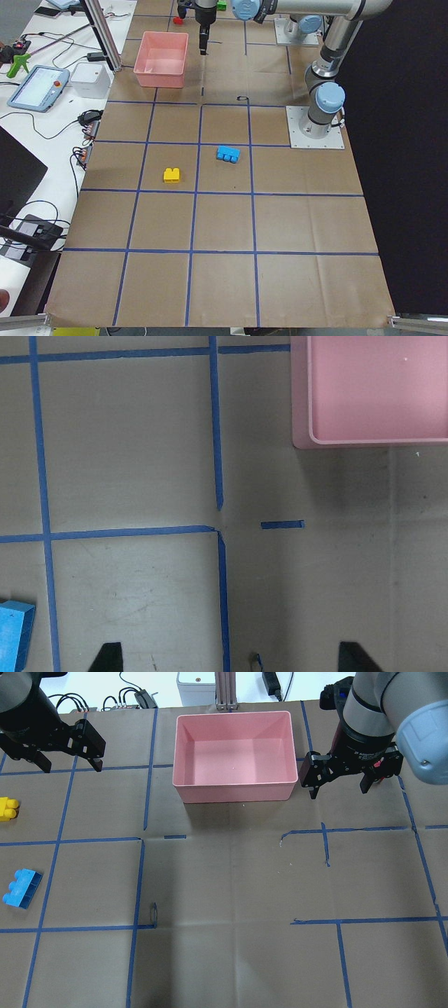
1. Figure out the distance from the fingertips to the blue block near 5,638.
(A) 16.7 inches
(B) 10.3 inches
(A) 16.7 inches
